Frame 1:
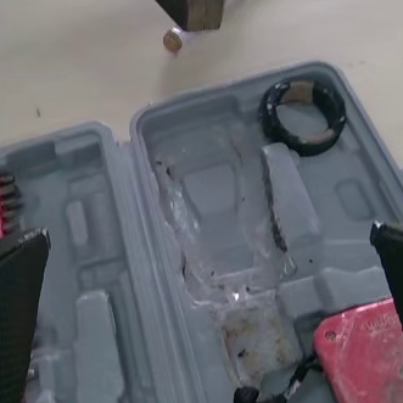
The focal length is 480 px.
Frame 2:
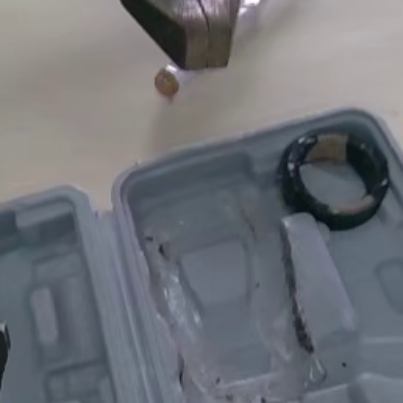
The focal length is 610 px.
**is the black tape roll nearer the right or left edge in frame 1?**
right

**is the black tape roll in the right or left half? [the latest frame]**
right

